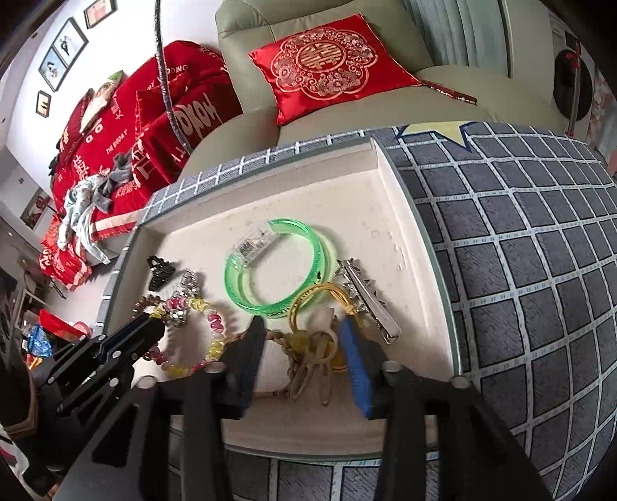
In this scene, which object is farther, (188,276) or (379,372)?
(188,276)

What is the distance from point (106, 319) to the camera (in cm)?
18.4

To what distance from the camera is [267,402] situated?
126 mm

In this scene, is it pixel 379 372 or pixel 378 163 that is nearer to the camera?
pixel 379 372

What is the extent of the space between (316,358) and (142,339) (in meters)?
0.123

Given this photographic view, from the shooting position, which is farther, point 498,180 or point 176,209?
point 176,209

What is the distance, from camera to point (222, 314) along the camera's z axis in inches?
6.72

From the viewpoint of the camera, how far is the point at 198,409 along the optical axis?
0.182 feet

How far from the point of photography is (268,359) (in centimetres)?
14.0

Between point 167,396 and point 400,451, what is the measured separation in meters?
0.075

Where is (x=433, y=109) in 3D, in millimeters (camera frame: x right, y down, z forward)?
(271, -316, 356)

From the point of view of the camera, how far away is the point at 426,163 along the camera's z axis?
183 mm

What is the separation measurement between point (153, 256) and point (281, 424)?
0.648ft

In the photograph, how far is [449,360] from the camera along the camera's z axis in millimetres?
86

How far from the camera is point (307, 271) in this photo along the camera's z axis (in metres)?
0.164

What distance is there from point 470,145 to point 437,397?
239 millimetres

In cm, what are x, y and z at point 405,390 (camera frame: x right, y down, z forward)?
(3.3, 4.1, 6.3)
